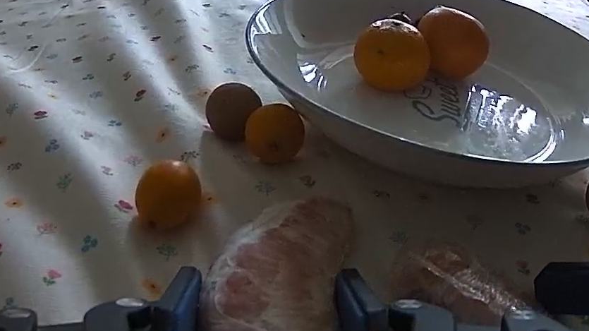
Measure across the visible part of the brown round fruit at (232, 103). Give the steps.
True size ≈ 2.6 cm
Opposite edges: (216, 135), (243, 84)
Size in the image = √((243 - 216)² + (135 - 84)²) = 58 px
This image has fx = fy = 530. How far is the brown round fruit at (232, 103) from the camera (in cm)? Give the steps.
Distance = focal length × true size / size in the image = 530 × 2.6 / 58 = 23.8 cm
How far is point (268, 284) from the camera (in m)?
0.140
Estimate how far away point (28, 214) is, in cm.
19.5
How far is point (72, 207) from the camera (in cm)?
19.6
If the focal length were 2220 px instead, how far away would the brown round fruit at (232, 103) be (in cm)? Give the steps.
Distance = focal length × true size / size in the image = 2220 × 2.6 / 58 = 99.5 cm
